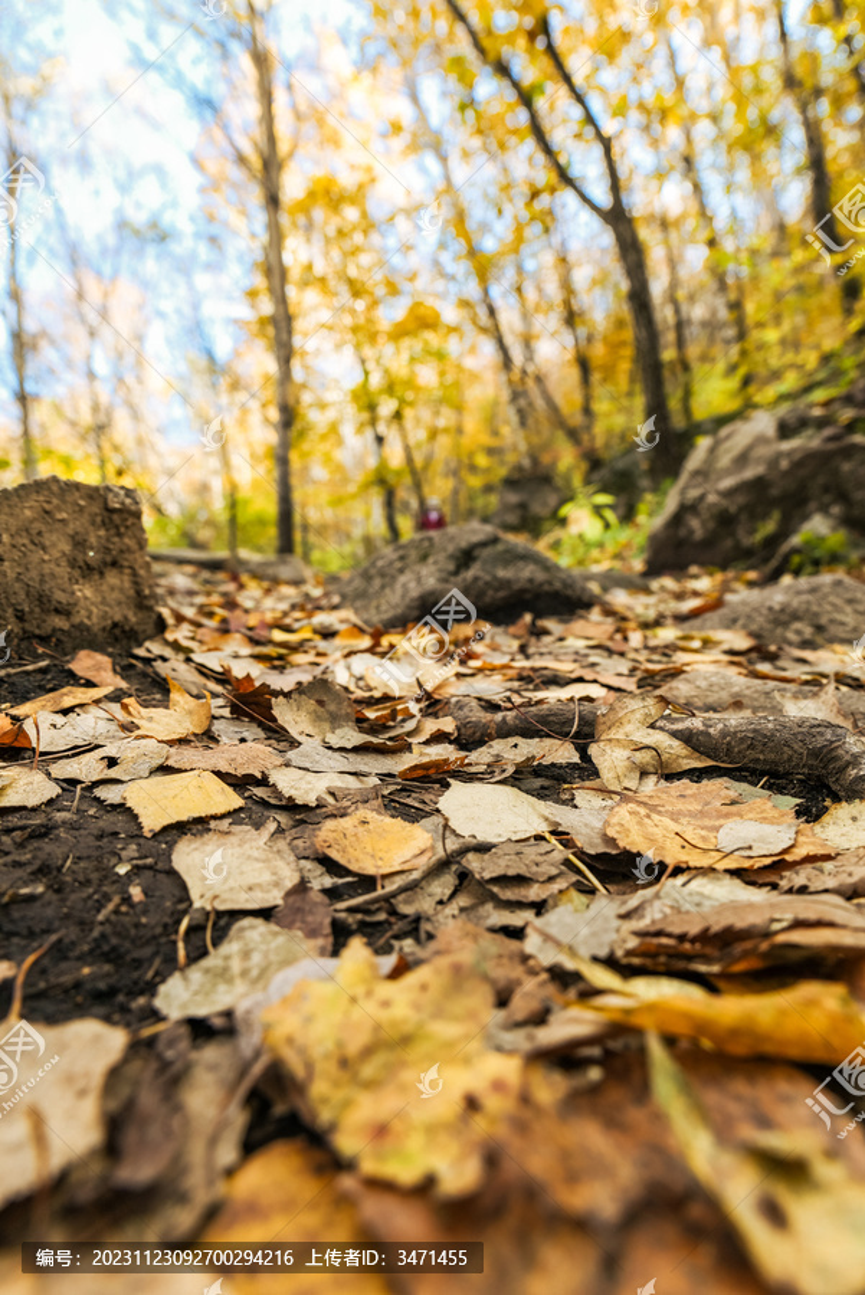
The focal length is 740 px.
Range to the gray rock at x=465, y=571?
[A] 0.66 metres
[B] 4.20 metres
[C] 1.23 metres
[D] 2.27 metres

[C]

